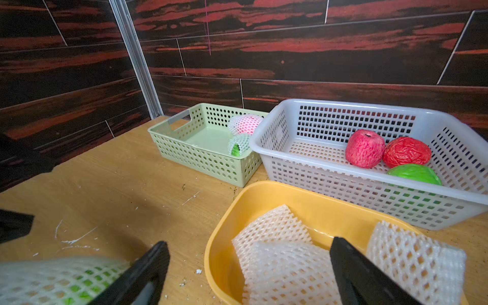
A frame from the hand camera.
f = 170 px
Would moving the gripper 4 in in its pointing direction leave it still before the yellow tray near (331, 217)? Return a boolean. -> True
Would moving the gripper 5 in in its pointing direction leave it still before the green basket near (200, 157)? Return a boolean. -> True
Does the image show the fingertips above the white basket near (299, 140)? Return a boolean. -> False
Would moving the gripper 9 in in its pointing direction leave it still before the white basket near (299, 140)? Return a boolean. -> True
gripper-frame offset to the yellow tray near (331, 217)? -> Right by 5.1 in, down by 4.6 in and forward by 5.2 in
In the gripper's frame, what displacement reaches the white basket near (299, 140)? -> Right by 5.8 in, down by 4.2 in and forward by 15.6 in
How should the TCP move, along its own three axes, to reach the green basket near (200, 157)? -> Left by 4.3 in, down by 3.9 in and forward by 11.1 in
